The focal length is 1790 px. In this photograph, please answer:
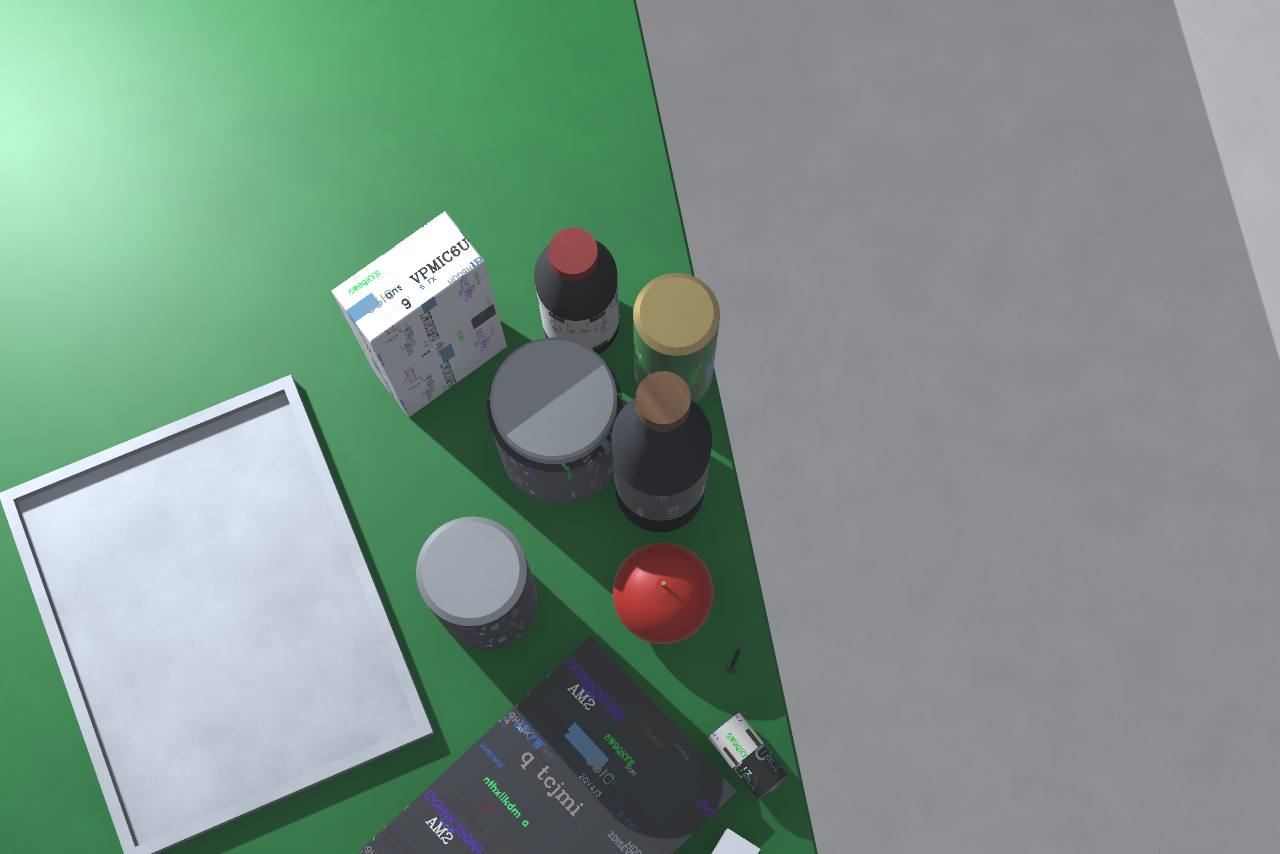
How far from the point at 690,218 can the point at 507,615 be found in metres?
0.918

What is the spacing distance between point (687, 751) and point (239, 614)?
12.10 inches

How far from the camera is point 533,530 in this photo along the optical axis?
1193 millimetres

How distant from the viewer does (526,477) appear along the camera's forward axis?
1.136 m

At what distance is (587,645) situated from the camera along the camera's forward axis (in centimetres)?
115.4

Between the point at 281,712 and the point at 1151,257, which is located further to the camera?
the point at 1151,257

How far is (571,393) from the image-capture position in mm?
1091

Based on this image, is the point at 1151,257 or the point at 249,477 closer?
the point at 249,477

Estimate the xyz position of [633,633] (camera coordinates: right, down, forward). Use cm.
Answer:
(-0.4, 13.2, 114.5)

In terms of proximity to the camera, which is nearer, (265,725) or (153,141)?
(265,725)

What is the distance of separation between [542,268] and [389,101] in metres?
0.231

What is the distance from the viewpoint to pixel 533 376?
109.4 cm

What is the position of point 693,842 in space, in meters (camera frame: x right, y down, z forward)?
(0.034, 0.265, 1.143)

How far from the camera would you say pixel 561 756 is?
3.728 feet

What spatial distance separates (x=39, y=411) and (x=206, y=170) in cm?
20.3

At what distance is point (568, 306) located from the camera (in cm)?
112.2

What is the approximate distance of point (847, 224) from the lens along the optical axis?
75.30 inches
